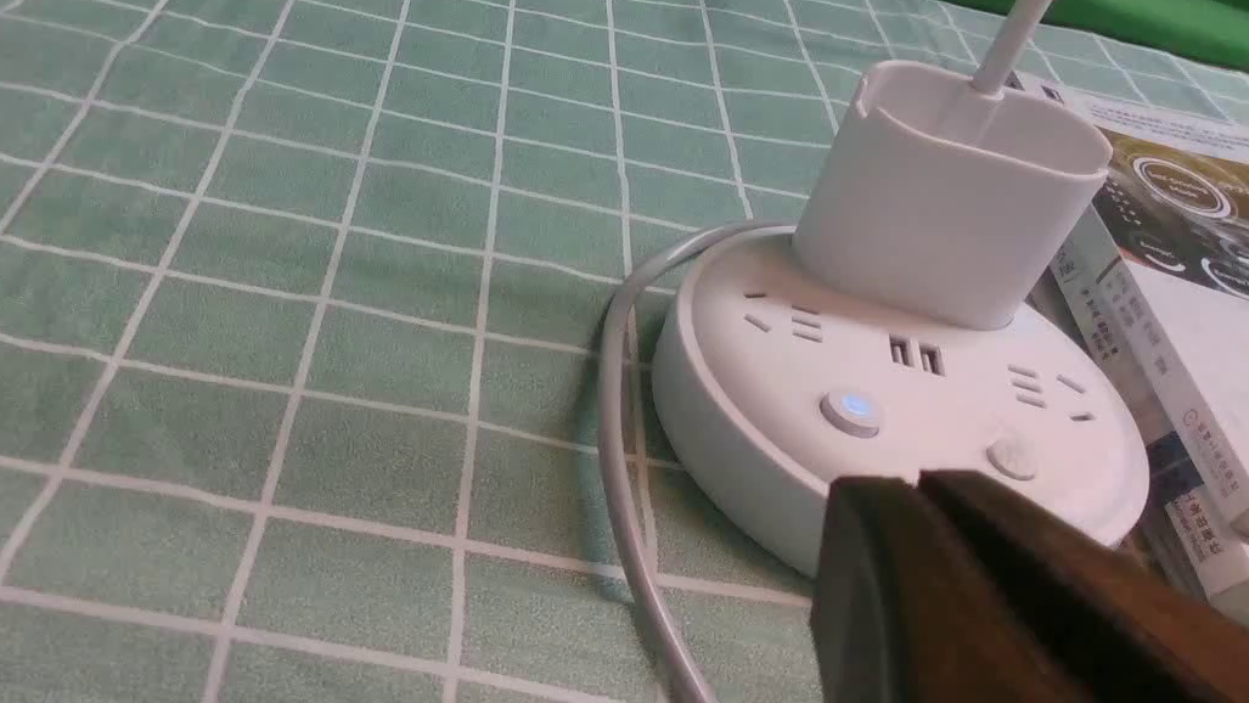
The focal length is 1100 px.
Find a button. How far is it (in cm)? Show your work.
Position in the image: (849, 409)
Opposite edges: (822, 397), (880, 426)
Size in the image = sqrt((880 - 822)^2 + (426 - 397)^2) = 65 px
Actual size ≈ 1.6 cm
Distance from the camera = focal length * actual size / size in the image = 1100 * 1.6 / 65 = 27.1 cm
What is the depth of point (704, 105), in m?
0.478
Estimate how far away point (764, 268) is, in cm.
33.5
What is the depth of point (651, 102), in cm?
47.1
